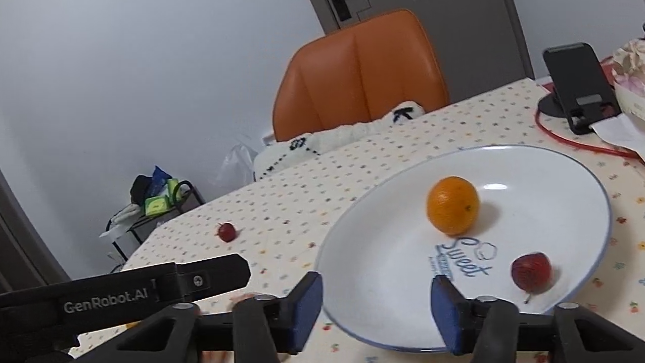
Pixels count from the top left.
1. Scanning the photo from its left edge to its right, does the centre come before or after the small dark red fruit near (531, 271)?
Before.
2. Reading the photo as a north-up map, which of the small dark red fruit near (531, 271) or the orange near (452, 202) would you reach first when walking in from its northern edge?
The orange.
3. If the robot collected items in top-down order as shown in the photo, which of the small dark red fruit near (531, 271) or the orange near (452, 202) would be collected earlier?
The orange.
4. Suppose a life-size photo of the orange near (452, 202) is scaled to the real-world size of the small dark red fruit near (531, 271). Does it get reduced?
Yes.
